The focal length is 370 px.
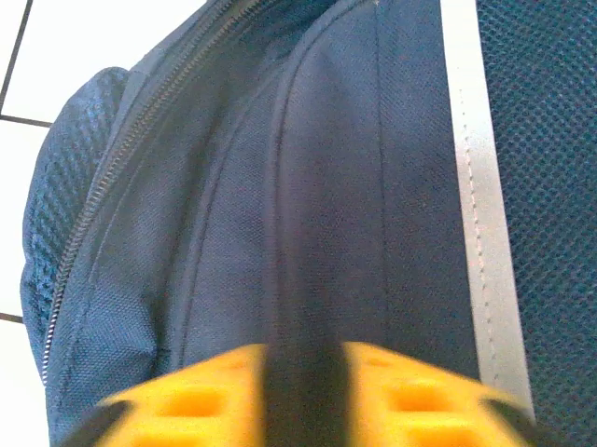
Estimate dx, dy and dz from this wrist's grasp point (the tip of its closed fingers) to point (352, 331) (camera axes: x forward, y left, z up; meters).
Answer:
(0.000, -0.012, 0.008)

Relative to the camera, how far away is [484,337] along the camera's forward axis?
0.09 meters

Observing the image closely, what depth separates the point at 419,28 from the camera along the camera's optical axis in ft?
0.34

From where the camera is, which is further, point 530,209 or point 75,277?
point 75,277

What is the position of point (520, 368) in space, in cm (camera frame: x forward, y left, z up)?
(8.2, -5.0, -3.2)

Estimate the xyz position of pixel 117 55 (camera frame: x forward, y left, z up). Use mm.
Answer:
(196, 97, 93)

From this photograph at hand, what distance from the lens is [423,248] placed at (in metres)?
0.10

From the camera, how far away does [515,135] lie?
94mm

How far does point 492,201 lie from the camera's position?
0.306 ft

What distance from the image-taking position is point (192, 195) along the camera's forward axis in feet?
0.38

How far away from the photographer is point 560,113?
0.09m

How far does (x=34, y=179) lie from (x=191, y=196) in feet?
0.19

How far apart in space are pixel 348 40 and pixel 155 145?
6.8 cm

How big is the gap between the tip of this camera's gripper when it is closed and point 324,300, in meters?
0.02

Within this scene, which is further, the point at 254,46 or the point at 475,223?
the point at 254,46

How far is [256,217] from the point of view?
0.344 ft

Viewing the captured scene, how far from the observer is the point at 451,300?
9.1cm

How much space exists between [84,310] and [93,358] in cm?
1.5

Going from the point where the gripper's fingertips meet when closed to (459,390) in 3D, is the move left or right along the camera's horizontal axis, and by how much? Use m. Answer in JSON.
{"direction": "right", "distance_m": 0.027}

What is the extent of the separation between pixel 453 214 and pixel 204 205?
0.233ft

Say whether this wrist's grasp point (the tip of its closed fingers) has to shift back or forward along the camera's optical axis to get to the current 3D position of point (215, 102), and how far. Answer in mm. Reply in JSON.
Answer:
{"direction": "forward", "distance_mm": 25}

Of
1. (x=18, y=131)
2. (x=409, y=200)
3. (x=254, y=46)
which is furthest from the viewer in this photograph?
(x=18, y=131)

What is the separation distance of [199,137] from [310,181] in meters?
0.04

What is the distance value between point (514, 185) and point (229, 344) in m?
0.08

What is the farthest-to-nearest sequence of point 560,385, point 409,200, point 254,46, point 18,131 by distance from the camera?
point 18,131
point 254,46
point 409,200
point 560,385

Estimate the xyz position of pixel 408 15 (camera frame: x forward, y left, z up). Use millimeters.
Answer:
(107, -32, 62)

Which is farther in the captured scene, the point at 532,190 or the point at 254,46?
the point at 254,46
